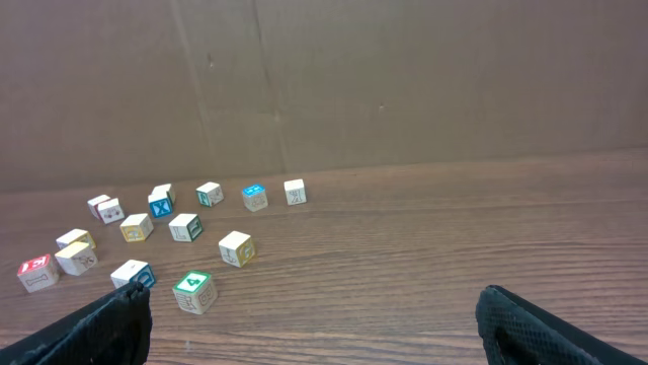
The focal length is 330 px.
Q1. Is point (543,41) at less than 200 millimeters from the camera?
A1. no

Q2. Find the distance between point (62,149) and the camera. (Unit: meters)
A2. Around 0.708 meters.

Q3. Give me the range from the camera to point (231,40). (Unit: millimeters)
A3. Roughly 562 millimeters from the viewpoint.

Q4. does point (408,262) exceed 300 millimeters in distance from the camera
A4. yes

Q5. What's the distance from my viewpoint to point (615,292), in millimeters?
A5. Approximately 302 millimeters.

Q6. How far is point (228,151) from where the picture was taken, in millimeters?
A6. Its depth is about 653 millimeters.

